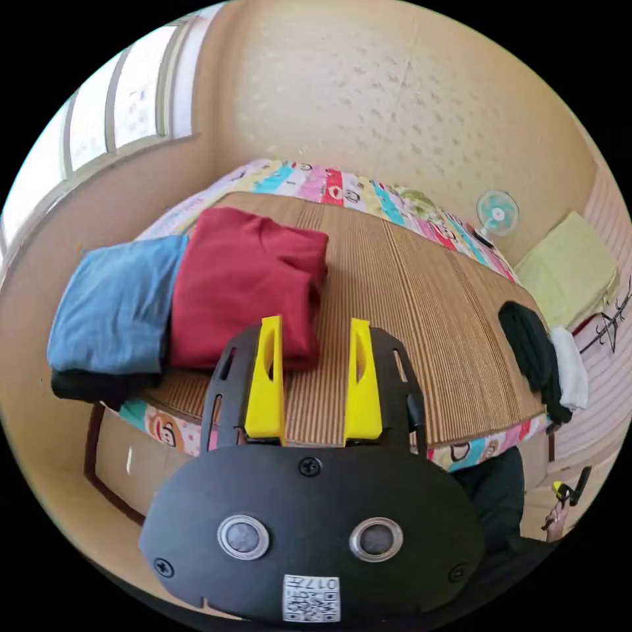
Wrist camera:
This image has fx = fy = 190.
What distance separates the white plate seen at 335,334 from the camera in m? no white plate in view
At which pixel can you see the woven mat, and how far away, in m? 421,289, 0.513 meters
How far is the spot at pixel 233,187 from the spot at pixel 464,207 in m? 1.781
